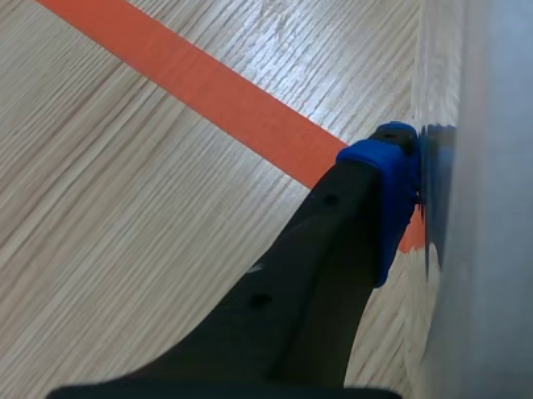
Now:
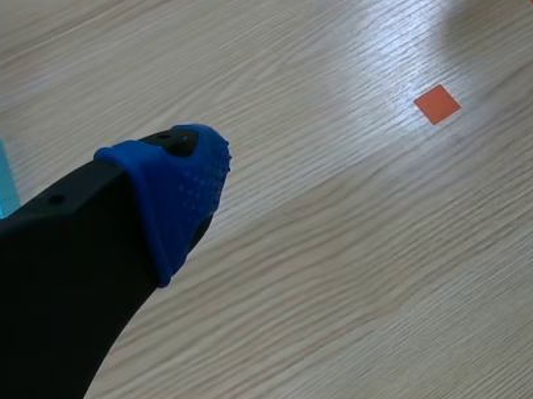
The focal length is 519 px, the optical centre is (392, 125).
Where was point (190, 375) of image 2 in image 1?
out of view
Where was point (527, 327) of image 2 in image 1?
out of view
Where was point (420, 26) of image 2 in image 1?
out of view
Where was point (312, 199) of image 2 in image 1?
out of view
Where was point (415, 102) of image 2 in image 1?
out of view
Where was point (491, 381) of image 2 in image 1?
out of view
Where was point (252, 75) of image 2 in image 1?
out of view
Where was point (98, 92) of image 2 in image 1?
out of view
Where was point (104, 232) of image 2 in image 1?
on the gripper
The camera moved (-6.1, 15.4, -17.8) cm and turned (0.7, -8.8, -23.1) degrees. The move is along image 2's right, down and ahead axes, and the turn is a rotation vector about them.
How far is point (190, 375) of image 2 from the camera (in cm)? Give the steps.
Same point in image 1: out of view, so can't triangulate
Estimated depth ~ 25.3 cm
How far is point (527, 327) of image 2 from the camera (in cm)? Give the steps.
Same point in image 1: out of view, so can't triangulate
Estimated depth ~ 25.9 cm
